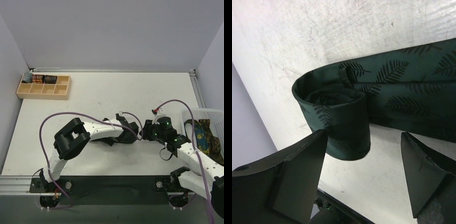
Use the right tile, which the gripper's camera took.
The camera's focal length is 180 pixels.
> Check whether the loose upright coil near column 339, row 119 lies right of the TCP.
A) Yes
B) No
B
